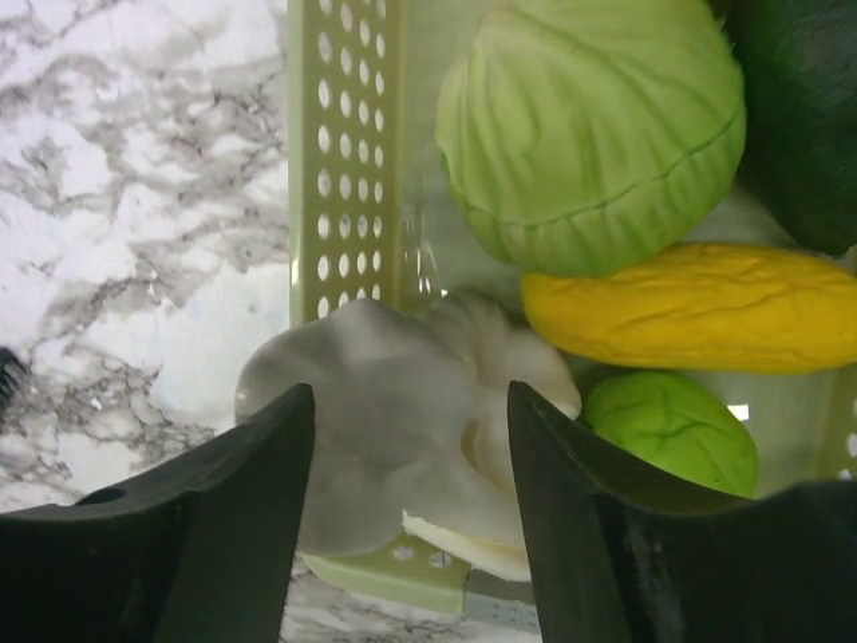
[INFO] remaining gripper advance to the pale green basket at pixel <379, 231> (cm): 10.1
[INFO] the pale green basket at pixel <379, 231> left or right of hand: left
